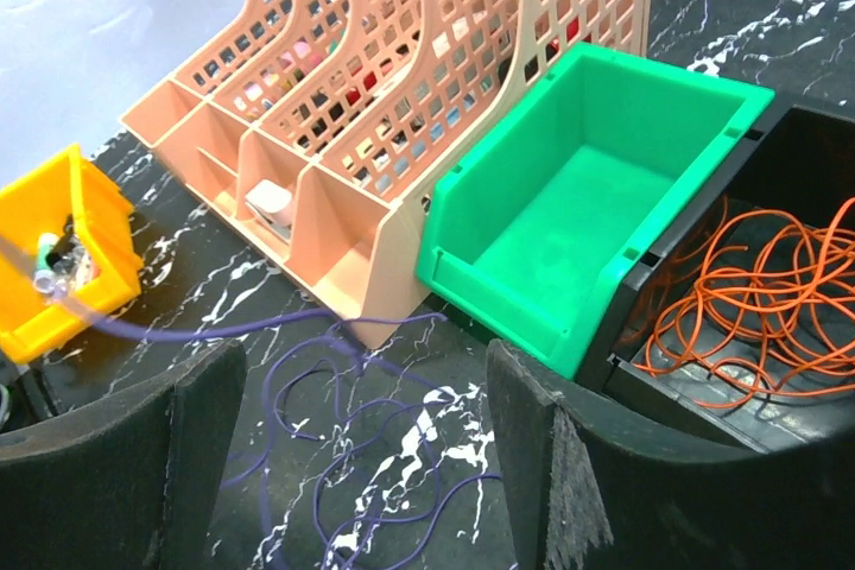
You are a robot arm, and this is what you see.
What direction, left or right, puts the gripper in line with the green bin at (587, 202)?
right
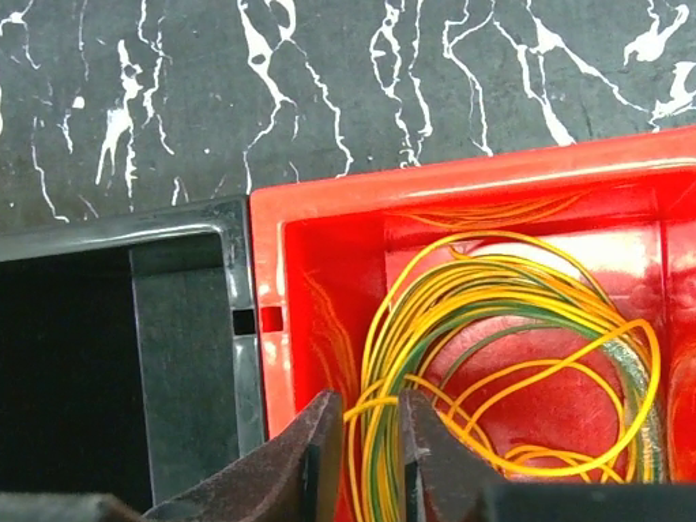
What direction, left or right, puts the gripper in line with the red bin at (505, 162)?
right
